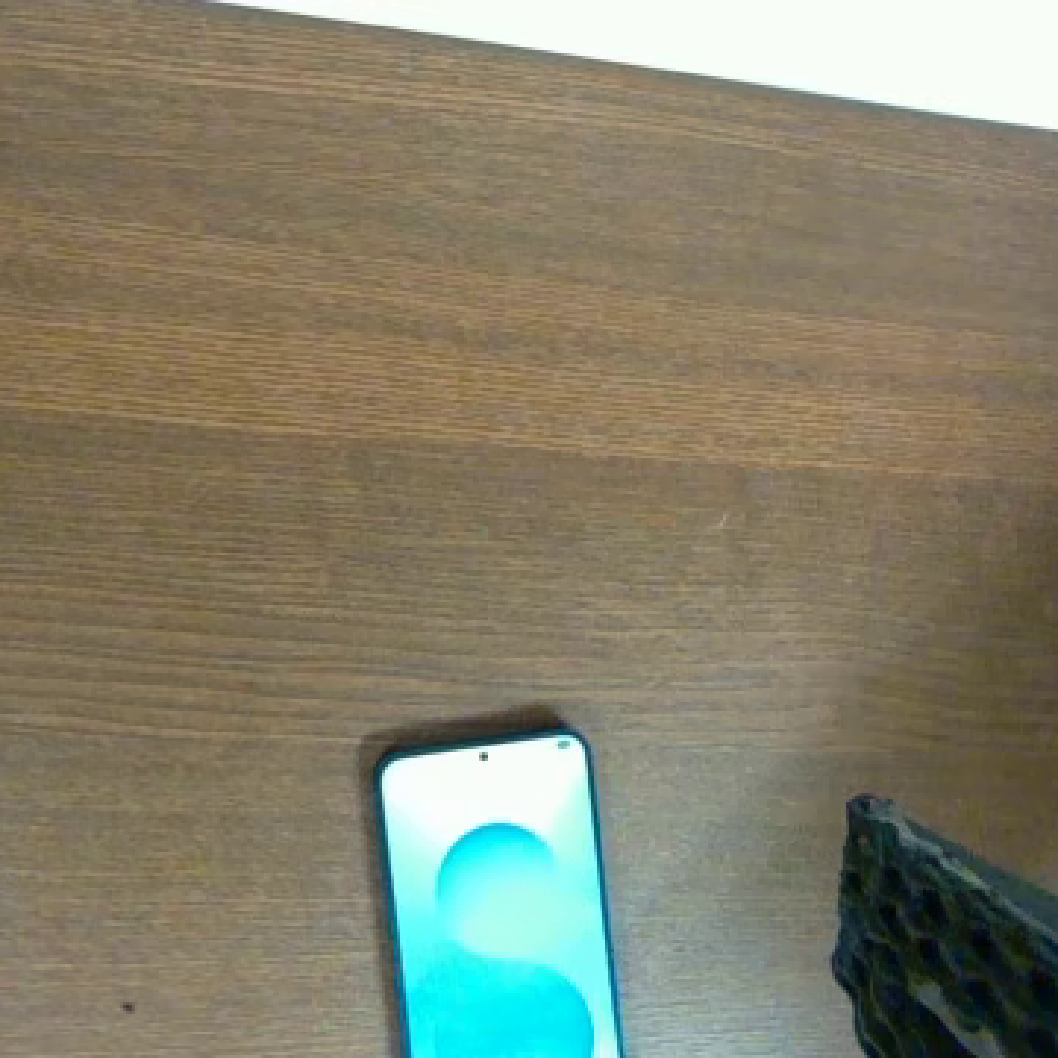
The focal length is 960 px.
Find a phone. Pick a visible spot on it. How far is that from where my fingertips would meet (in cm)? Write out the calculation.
Where the fingertips would meet: pixel (386, 868), depth ≈ 9.5 cm
Phone: pixel (489, 803), depth ≈ 32.7 cm
Ahead = object depth - fingertip depth = 32.7 - 9.5 = 23.2 cm
Right of the fingertips ≈ 3.3 cm
Down from the fingertips ≈ 6.0 cm
Distance = √(ahead² + right² + down²) = √(23.2² + 3.3² + 6.0²) = 24.2 cm
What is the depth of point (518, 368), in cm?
34.6
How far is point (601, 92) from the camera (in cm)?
35.7
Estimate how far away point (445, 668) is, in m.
0.335
